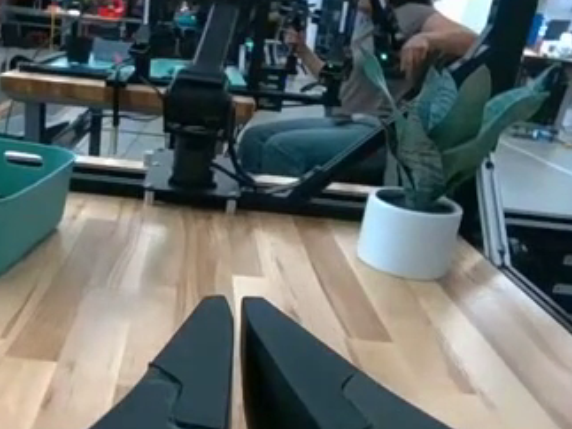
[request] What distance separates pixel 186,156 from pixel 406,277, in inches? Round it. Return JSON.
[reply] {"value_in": 12}
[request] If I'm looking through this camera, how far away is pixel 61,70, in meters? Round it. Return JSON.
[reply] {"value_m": 1.73}
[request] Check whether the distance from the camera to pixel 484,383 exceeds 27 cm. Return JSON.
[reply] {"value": true}
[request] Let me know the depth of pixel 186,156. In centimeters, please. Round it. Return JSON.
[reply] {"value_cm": 73}
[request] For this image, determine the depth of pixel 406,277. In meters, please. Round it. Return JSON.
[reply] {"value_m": 0.63}
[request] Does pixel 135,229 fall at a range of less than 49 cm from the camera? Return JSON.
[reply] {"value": false}
